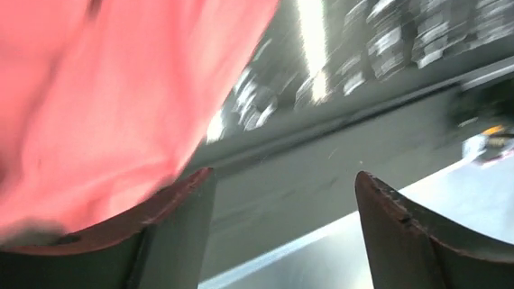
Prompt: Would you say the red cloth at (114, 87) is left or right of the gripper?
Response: left

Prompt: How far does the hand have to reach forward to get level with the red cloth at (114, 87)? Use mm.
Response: Something like 109 millimeters.

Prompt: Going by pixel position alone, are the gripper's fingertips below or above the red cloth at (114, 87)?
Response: In the photo, the gripper's fingertips are below the red cloth at (114, 87).

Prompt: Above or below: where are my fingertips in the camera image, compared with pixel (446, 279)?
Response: In the camera image, the fingertips are above pixel (446, 279).

